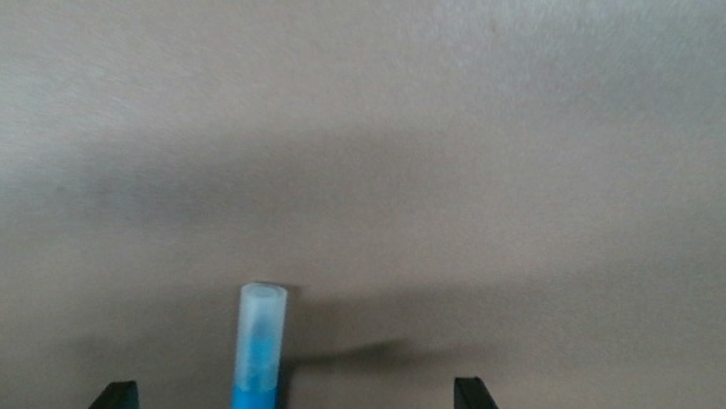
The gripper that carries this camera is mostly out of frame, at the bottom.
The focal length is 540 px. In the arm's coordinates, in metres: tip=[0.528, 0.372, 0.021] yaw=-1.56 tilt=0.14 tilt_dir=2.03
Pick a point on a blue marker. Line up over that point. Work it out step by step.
Blue marker: pixel (264, 303)
Where the gripper would land: (311, 350)
Gap right in the picture ≈ -0.016 m
Gap up in the picture ≈ 0.019 m
Picture right, in the arm's axes = (cos(yaw), sin(yaw)) = (cos(-1.56), sin(-1.56)) = (0.011, -1.000)
Picture up, in the arm's axes = (-sin(yaw), cos(yaw)) = (1.000, 0.011)
Move = gap right × picture right + gap up × picture up = -0.016 × (0.011, -1.000) + 0.019 × (1.000, 0.011) = (0.019, 0.016) m
Goal = tip + move = (0.528, 0.372) + (0.019, 0.016) = (0.547, 0.388) m
Length of the move = √(0.019² + 0.016²) = 0.025 m
Lined up before moving (within 0.02 m)? 0.025 ≥ 0.02, so no
